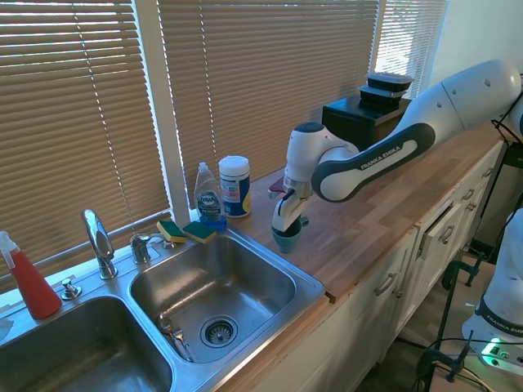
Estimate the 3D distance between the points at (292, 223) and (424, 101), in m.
0.441
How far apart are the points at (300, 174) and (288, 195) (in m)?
0.061
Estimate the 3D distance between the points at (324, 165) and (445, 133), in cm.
24.0
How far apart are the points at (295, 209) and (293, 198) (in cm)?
3.7
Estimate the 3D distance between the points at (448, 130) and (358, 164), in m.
0.179
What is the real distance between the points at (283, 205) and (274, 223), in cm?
6.0
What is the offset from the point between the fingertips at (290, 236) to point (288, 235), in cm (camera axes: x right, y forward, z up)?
-0.8, -0.8, 0.3
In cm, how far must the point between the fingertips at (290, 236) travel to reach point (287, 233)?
1.7
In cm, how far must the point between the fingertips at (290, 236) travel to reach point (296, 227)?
4.0
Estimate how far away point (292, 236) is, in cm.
95.3
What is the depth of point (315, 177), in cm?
71.3
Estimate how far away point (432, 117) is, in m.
0.627
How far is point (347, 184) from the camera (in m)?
0.687
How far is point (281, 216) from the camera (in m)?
0.818
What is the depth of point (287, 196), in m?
0.812
